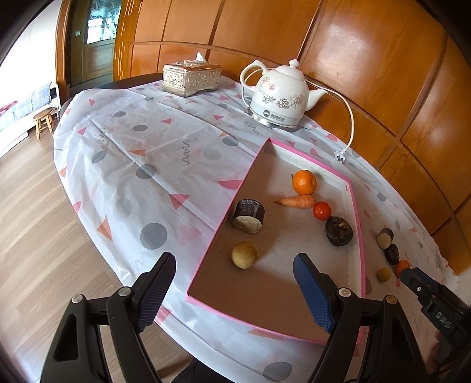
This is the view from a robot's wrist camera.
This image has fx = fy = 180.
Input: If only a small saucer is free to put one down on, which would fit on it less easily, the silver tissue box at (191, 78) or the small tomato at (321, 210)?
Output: the silver tissue box
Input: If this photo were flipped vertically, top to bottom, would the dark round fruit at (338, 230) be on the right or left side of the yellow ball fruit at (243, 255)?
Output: right
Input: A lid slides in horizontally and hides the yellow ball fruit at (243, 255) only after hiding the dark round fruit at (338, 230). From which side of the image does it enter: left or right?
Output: right
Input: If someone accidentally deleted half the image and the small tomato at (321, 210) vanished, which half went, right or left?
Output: right
